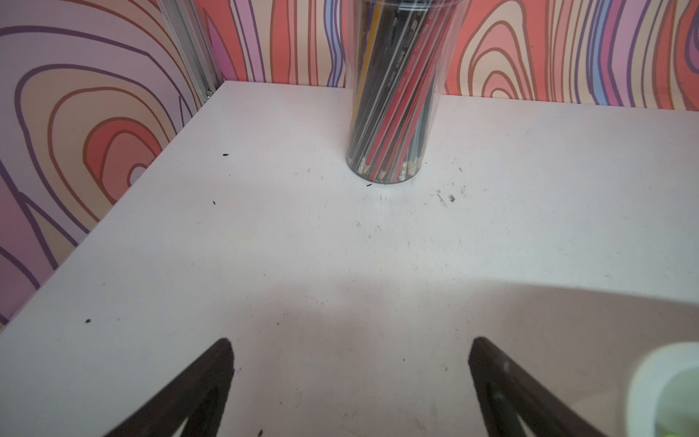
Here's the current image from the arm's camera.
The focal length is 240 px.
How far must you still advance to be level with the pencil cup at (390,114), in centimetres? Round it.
15 cm more.
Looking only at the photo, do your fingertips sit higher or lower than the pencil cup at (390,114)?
The fingertips are lower in the photo.
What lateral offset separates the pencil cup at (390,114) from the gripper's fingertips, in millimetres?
Approximately 33 mm right.
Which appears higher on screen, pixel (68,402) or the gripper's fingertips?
The gripper's fingertips are higher in the image.
